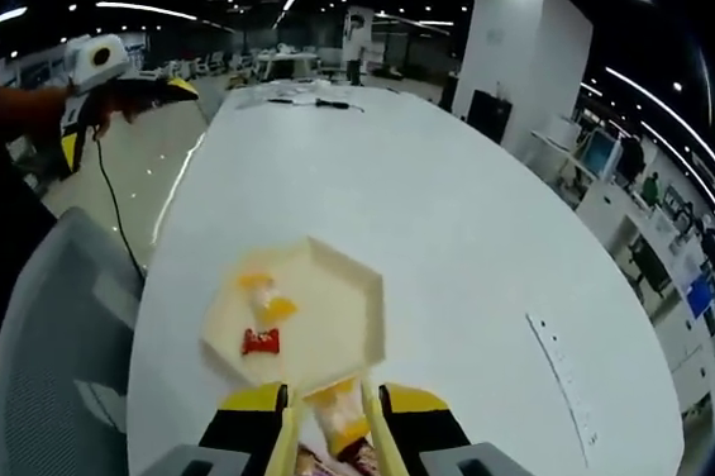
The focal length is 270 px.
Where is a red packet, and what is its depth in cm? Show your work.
Position in the image: (261, 341)
Opposite edges: (243, 341), (279, 341)
Apparent size = 279 - 243 = 36 px
Actual size: about 3.9 cm
Depth = focal length * actual size / apparent size = 270 * 3.9 / 36 = 29.2 cm
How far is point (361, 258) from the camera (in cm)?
40.0
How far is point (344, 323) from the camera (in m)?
0.318
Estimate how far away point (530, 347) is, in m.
0.311
